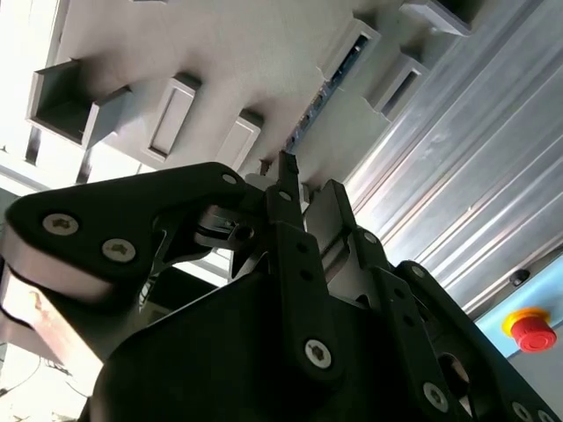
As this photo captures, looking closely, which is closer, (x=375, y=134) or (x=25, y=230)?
(x=25, y=230)

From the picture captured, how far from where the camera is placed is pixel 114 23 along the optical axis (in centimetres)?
20.9

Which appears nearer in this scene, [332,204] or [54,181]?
[332,204]

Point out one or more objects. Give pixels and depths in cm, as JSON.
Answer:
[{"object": "red button", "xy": [531, 329], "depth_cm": 27.3}]

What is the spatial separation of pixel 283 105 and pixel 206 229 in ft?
0.474

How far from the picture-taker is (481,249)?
0.293 m

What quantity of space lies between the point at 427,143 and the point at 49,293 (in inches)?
9.49

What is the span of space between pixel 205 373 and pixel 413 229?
257mm

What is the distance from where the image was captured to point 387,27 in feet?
0.672

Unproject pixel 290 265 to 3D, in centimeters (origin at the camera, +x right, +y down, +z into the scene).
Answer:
(0.3, 1.4, 8.6)

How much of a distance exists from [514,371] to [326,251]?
2.66 inches

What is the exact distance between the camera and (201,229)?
10.9 cm

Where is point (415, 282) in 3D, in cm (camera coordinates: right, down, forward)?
(4.5, 2.5, 11.7)

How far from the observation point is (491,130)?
240 mm

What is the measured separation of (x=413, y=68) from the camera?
0.194 m

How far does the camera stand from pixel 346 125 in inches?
9.35

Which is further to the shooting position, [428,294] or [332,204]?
[332,204]

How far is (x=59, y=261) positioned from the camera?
65mm
